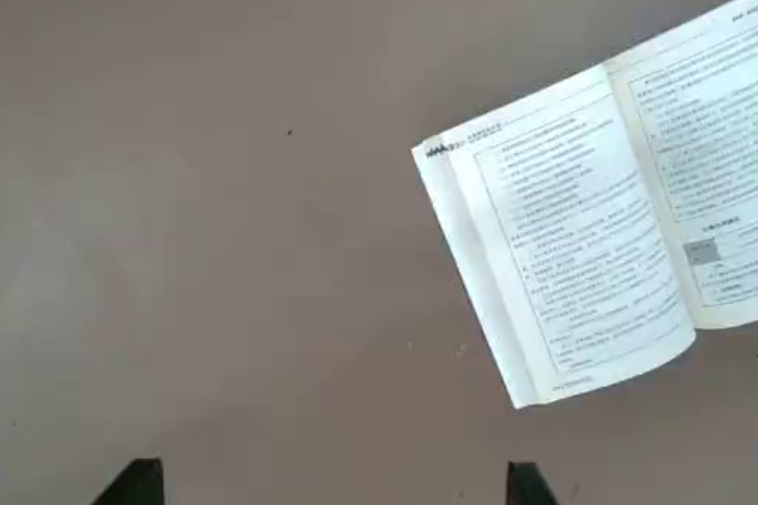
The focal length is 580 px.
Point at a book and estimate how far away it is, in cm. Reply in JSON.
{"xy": [652, 201], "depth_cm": 46.5}
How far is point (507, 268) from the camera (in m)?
0.453
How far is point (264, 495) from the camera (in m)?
0.493
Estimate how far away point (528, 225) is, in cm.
44.1
